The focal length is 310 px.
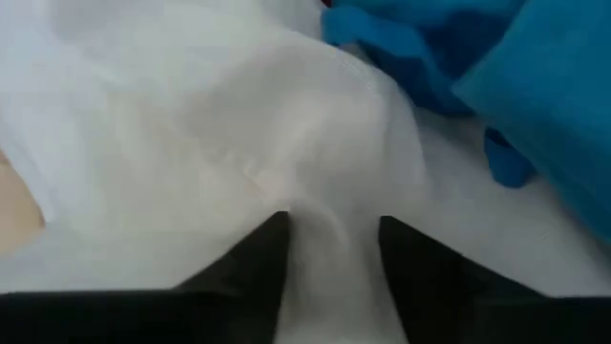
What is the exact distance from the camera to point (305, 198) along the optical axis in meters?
0.111

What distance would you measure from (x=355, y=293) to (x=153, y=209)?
103 millimetres

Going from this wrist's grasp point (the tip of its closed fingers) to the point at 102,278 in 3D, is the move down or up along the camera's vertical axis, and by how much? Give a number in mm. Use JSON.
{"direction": "down", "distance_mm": 33}

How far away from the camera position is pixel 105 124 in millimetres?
155

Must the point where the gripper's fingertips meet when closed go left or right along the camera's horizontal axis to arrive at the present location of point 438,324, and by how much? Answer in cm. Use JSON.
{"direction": "right", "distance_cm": 1.9}

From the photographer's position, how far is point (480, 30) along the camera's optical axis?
0.091 metres

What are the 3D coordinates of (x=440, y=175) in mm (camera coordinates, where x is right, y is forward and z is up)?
(50, 115, -1)

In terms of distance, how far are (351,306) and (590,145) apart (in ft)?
0.275

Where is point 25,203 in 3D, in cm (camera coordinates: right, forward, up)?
(-18.1, 19.7, -1.9)

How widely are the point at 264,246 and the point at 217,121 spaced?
0.241 feet

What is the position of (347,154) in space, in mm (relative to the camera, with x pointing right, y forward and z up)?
(15, 112, 7)

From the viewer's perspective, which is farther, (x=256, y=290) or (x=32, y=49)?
(x=32, y=49)

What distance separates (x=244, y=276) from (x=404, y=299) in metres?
0.048

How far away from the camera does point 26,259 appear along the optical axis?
6.32 inches

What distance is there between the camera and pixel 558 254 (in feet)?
0.341

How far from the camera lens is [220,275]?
0.062 meters

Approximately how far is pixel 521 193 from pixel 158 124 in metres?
0.153

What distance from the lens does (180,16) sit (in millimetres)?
143

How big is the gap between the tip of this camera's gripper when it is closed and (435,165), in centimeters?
4.4

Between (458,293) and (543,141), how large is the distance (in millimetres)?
52

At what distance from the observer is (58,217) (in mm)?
163

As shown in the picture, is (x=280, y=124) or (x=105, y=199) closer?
(x=280, y=124)

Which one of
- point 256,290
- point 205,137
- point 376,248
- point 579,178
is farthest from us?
point 205,137

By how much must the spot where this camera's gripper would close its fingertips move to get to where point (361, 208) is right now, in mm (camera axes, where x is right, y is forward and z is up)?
(9, 3, 6)

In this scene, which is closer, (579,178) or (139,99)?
(579,178)

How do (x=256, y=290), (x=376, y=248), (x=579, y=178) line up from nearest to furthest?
(x=256, y=290) < (x=579, y=178) < (x=376, y=248)

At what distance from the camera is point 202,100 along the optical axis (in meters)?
0.132
